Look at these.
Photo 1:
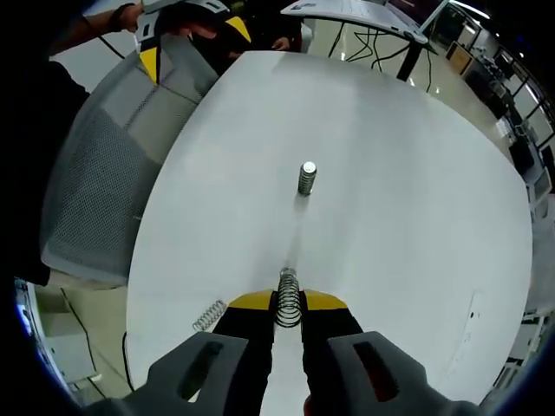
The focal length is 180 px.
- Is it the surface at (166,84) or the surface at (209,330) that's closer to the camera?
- The surface at (209,330)
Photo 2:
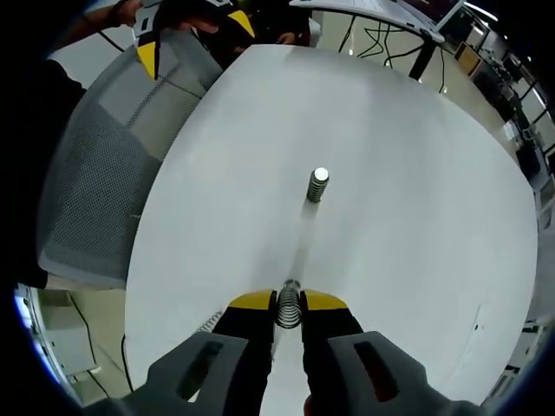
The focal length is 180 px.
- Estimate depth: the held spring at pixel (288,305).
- ~10.6 centimetres
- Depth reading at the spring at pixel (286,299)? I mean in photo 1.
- ~11.0 centimetres
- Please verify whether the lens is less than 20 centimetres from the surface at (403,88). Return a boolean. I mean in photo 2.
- False
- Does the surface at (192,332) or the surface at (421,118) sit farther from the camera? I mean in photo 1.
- The surface at (421,118)
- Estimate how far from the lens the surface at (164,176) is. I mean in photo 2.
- ~21.7 centimetres
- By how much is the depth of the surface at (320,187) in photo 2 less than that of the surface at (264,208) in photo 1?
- 5.9 centimetres
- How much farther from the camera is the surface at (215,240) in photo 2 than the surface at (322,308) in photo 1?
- 10.7 centimetres
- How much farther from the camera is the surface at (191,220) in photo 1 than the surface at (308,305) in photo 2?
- 12.2 centimetres
